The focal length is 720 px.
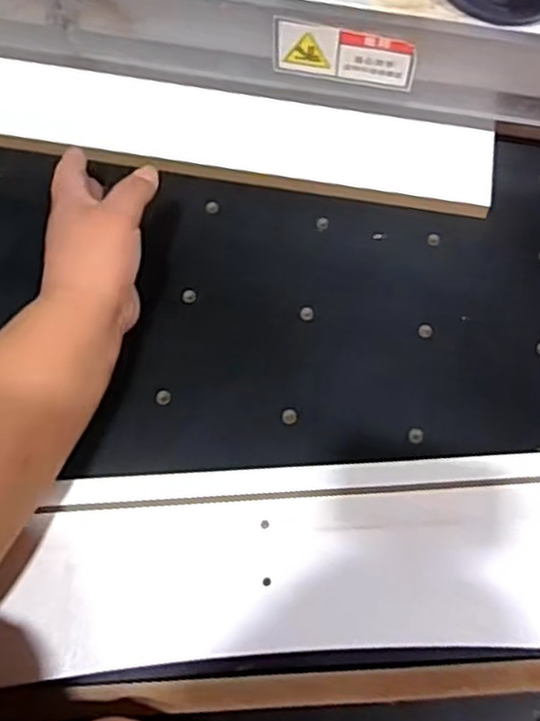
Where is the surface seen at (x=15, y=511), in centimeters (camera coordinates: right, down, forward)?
(-12.9, 7.7, 38.7)

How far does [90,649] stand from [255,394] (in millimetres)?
176

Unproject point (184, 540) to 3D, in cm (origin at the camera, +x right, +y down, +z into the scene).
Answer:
(-4.9, 10.5, 43.3)

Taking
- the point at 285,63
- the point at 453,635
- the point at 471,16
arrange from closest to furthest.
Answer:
the point at 453,635 → the point at 471,16 → the point at 285,63

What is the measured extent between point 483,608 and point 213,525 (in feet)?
0.530

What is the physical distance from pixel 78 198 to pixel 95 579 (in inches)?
8.89

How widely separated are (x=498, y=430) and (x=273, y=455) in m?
0.148

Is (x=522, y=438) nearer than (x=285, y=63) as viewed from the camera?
Yes

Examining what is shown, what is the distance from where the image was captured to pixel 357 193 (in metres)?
0.538

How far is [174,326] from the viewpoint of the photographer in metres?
0.501

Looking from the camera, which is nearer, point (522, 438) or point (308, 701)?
point (308, 701)

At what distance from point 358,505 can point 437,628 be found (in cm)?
8.0

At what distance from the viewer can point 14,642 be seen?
0.409m

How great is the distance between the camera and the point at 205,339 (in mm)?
499

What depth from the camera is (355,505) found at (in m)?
0.428

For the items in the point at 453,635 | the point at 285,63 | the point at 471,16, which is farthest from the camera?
the point at 285,63

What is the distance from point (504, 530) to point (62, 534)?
25.6cm

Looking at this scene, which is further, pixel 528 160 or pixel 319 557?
pixel 528 160

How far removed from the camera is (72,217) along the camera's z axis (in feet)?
1.448

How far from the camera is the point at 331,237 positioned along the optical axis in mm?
524

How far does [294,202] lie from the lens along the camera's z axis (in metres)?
0.538

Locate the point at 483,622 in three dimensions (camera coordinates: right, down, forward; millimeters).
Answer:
(120, 146, 403)

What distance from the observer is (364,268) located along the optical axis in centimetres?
51.5
